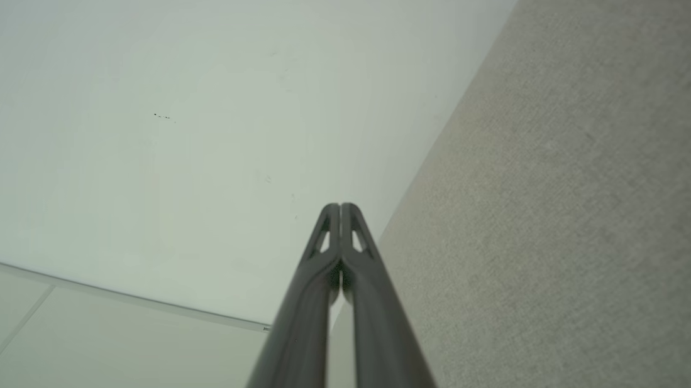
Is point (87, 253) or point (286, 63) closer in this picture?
point (286, 63)

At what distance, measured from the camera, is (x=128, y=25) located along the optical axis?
54.9 centimetres

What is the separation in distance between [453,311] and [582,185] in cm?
14.7

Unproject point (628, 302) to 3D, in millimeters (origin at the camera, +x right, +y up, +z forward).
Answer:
(136, -52, 144)

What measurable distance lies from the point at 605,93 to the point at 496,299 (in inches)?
5.94

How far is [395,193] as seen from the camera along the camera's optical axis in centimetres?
74.5

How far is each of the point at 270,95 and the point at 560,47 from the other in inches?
19.86

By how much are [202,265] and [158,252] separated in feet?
0.449

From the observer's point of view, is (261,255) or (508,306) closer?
(508,306)

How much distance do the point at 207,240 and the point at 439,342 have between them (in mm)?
771

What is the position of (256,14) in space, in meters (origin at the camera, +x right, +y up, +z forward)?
(-0.157, 0.317, 0.529)

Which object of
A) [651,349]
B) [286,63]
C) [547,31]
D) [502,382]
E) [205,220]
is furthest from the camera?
[205,220]

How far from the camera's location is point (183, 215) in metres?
0.821

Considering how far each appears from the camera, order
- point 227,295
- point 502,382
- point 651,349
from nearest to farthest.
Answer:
point 651,349 < point 502,382 < point 227,295

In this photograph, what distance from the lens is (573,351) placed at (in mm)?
162

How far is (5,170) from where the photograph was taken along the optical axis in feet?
2.534

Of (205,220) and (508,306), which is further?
(205,220)

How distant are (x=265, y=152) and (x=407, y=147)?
1.040 ft

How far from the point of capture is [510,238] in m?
0.227

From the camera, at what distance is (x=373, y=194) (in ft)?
2.463

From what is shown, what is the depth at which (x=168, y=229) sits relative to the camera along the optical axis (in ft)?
2.811

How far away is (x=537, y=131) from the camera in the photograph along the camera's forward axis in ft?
0.752

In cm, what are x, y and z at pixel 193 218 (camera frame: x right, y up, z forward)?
(-41.6, -6.7, 82.8)
